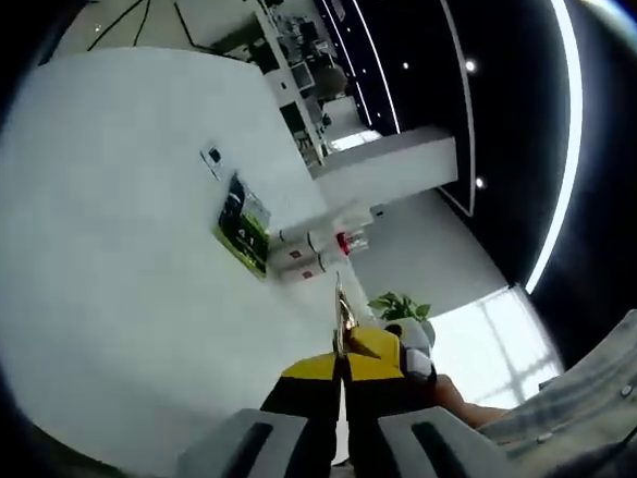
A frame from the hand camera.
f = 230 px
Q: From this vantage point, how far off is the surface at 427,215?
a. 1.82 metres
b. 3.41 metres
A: b
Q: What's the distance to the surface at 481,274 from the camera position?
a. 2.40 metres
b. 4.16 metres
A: a
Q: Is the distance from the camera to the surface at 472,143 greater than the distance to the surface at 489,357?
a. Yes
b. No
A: a
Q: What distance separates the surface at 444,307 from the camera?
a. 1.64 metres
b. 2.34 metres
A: b
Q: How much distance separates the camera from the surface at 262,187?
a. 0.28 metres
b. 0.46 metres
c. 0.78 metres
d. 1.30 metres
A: b
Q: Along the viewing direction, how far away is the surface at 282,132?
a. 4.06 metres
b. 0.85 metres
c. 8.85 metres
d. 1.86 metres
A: b
